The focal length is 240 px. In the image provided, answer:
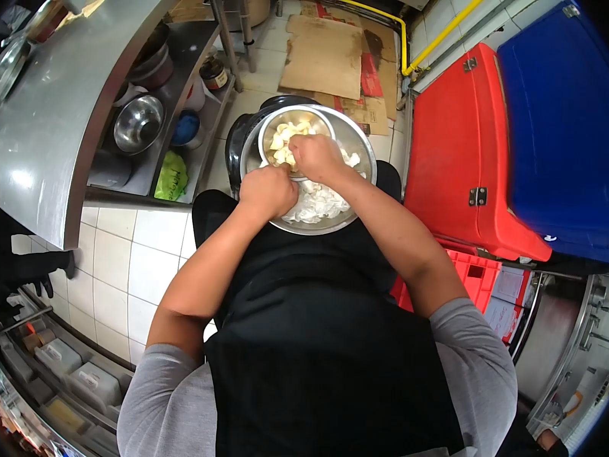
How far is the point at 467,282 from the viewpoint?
0.645 m

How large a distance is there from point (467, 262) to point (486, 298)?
208 millimetres

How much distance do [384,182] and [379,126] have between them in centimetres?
63.0

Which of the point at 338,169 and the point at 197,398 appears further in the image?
the point at 338,169

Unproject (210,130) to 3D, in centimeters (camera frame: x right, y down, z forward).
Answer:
(-37.9, -39.9, 84.3)

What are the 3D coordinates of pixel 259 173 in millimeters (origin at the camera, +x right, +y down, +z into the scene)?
(-85, -103, 428)

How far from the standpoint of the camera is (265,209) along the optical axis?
1.335ft

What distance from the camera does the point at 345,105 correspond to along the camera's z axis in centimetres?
111.3

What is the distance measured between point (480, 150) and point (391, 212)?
392mm

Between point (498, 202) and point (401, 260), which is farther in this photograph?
point (498, 202)

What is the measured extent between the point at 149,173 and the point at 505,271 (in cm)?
196.3

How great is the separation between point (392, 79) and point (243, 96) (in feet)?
2.808

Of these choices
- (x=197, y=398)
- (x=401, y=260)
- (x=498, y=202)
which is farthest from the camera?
(x=498, y=202)

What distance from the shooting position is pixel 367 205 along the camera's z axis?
16.86 inches

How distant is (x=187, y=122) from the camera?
75.9 centimetres

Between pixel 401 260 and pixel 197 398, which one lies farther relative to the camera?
pixel 401 260

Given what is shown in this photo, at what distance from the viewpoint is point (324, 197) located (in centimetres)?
54.5

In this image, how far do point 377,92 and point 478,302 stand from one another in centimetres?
112.8

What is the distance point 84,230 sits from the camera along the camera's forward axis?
3.021 ft

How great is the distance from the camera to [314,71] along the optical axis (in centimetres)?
100.1

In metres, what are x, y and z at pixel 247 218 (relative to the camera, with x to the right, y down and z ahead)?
(-0.097, -0.017, 0.391)

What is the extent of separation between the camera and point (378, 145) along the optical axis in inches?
45.11

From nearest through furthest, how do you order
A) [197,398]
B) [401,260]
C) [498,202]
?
[197,398]
[401,260]
[498,202]
